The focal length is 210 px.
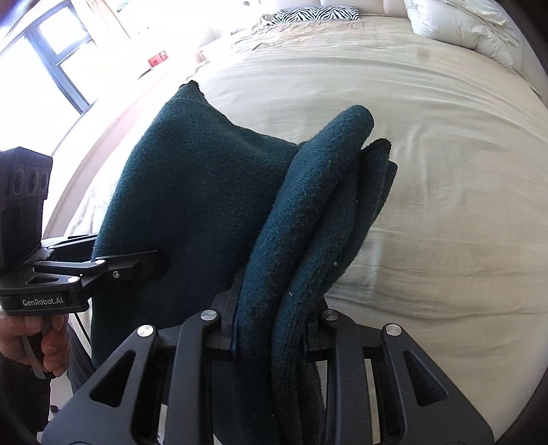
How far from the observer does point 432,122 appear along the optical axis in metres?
0.25

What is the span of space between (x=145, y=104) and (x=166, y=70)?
364 millimetres

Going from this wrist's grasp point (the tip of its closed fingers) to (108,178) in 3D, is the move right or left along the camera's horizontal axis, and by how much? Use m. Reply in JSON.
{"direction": "left", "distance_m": 0.452}

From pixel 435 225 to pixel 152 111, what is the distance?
83.3cm

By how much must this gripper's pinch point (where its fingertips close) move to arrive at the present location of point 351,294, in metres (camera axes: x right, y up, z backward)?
(0.082, -0.037, -0.059)

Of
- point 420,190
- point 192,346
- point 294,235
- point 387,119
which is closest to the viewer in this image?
point 192,346

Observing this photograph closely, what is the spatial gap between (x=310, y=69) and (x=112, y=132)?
3.842ft

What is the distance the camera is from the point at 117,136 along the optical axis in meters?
0.98

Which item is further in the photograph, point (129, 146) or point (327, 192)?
point (129, 146)

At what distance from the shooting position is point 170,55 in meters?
1.40

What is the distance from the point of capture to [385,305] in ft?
0.56

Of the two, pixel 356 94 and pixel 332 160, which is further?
pixel 356 94

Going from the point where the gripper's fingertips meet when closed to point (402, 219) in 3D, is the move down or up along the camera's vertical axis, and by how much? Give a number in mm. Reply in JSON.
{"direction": "up", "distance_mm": 37}

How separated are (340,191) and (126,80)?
249.8 centimetres

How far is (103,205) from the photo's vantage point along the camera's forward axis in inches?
16.40

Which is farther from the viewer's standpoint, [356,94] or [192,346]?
[356,94]

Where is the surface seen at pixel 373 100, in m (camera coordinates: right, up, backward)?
(0.194, 0.218, -0.308)

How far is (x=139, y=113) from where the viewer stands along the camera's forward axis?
110.7 centimetres

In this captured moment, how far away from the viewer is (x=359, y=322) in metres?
0.17

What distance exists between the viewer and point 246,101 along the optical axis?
411mm

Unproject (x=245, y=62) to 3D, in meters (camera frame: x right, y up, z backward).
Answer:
(-0.075, 0.536, -0.573)

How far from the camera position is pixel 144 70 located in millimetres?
1530

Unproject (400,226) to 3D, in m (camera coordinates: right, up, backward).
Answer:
(0.148, -0.007, -0.203)

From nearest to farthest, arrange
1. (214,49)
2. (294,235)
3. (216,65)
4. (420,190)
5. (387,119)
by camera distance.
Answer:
(294,235) → (420,190) → (387,119) → (216,65) → (214,49)

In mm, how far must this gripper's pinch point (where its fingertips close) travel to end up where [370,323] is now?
122

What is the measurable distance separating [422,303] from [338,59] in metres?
0.59

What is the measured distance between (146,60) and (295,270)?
2.53 metres
